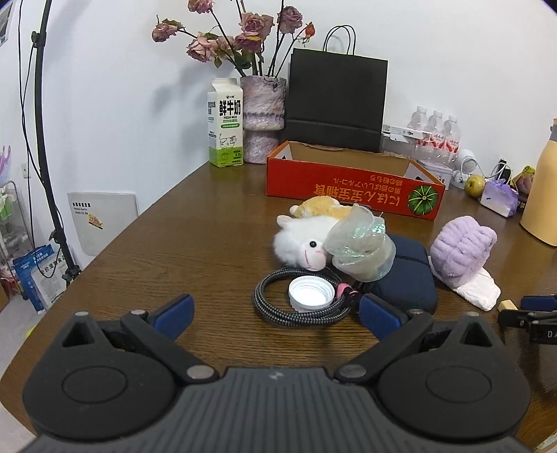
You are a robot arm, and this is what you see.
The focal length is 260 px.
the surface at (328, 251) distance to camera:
9 in
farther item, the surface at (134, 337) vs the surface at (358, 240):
the surface at (358, 240)
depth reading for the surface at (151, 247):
12 in
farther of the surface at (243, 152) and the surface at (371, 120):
the surface at (243, 152)
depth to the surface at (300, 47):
24 in
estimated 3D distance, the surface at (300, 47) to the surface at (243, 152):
14 in
